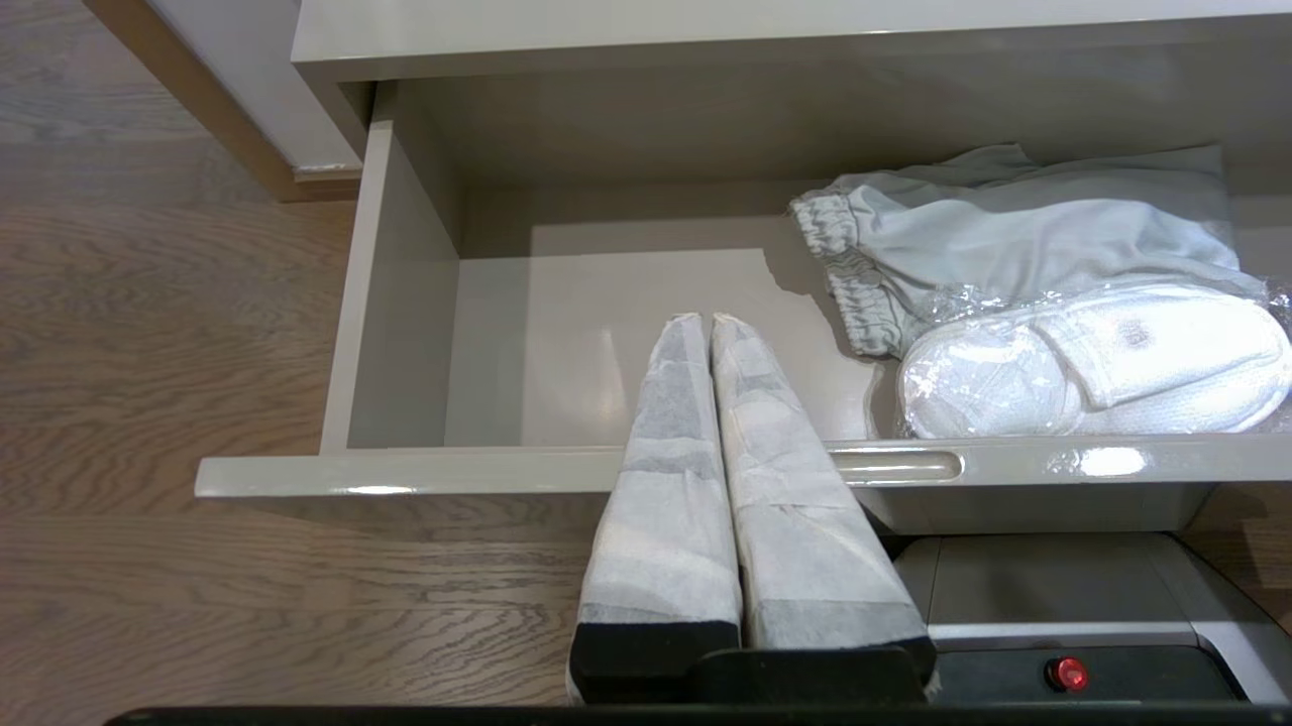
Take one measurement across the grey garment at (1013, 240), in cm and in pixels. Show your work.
Actual size: about 34.1 cm
Edges: (826, 270), (1227, 206)
Size in the image = sqrt((1227 - 826)^2 + (270 - 206)^2) = 406 px
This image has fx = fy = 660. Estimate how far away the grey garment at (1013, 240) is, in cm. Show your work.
Distance = focal length * actual size / size in the image = 660 * 34.1 / 406 = 55.4 cm
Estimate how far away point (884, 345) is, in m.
0.510
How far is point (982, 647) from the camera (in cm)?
59.0
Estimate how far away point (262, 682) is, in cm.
84.9
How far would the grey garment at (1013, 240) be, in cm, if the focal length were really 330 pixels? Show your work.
Distance = focal length * actual size / size in the image = 330 * 34.1 / 406 = 27.7 cm
